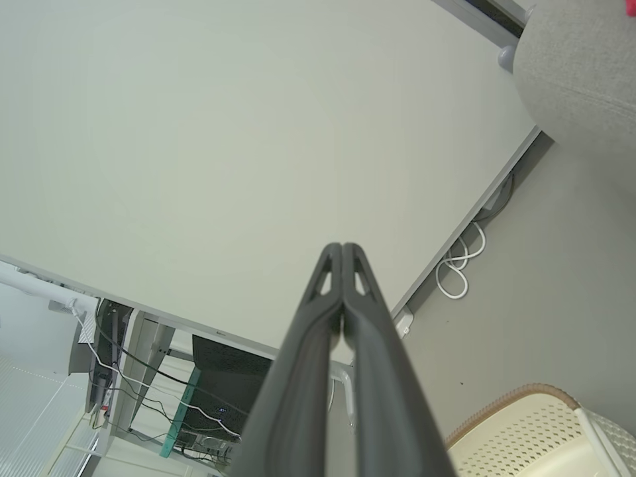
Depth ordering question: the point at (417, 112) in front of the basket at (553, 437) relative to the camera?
No.
